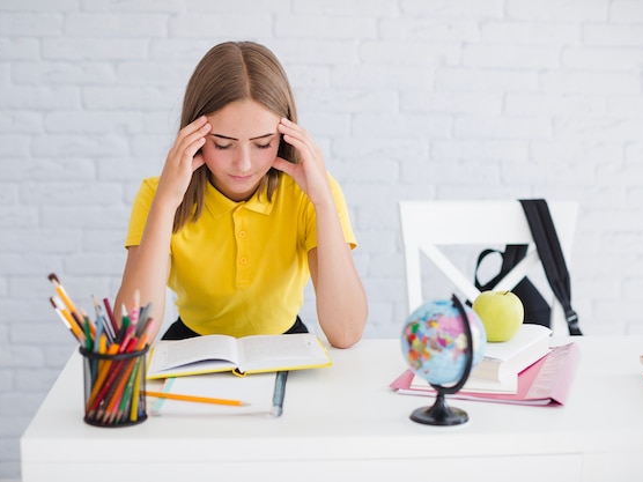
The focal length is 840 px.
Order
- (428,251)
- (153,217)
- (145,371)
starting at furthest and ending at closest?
(428,251) > (153,217) > (145,371)

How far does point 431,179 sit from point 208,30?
741mm

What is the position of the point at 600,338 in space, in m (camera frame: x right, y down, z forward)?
(0.48, 0.17, 1.46)

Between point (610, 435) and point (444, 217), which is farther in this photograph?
point (444, 217)

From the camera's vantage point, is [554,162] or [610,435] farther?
[554,162]

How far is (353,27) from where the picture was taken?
231 cm

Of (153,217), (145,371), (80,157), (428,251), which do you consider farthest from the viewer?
(80,157)

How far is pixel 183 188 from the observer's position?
4.83 feet

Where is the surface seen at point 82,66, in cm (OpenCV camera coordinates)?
(-64, -47, 227)

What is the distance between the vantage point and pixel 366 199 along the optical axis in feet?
7.78

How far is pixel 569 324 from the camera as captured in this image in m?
1.72

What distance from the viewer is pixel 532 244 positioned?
1.79m

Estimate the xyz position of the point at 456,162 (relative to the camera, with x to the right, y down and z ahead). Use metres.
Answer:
(0.38, -0.22, 2.39)

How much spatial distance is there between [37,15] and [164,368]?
1.43 m

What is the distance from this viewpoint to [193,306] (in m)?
1.68

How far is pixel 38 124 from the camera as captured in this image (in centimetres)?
228

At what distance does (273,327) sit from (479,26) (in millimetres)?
1154

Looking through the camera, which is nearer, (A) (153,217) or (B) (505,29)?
(A) (153,217)

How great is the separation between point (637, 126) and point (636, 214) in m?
0.25

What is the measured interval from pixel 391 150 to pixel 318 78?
286 mm

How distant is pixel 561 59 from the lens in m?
2.39

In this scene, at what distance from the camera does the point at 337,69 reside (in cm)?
232

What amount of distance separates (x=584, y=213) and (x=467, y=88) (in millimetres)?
502
